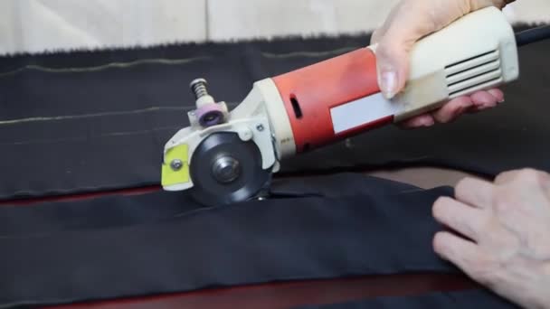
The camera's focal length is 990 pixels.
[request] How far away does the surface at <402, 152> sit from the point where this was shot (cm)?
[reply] 91.2 cm.
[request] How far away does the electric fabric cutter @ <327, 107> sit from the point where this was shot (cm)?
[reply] 80.3 cm.
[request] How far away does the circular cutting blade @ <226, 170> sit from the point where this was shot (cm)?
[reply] 80.7 cm.
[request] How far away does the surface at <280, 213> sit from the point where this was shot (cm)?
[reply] 82.1 cm.
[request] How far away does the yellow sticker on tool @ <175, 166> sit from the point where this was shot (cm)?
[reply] 80.5 cm.
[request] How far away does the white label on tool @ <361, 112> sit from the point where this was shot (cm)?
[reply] 81.6 cm.
